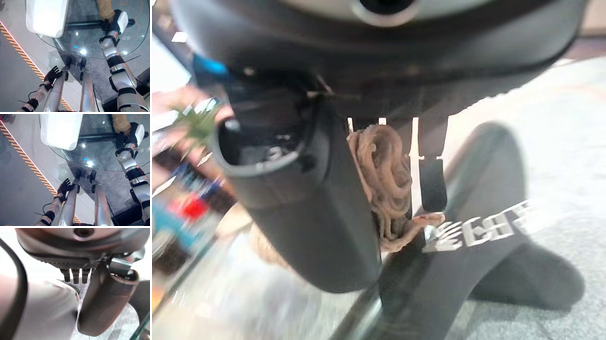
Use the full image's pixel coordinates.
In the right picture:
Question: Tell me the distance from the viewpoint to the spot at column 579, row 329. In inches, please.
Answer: 12.8 in

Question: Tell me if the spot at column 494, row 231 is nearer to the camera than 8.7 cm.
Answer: no

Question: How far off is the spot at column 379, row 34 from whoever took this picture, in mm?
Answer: 43 mm

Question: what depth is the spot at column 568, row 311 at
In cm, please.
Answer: 35.0 cm

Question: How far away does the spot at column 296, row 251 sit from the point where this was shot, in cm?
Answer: 7.5 cm

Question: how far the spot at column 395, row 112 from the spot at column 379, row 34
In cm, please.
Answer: 2.8 cm

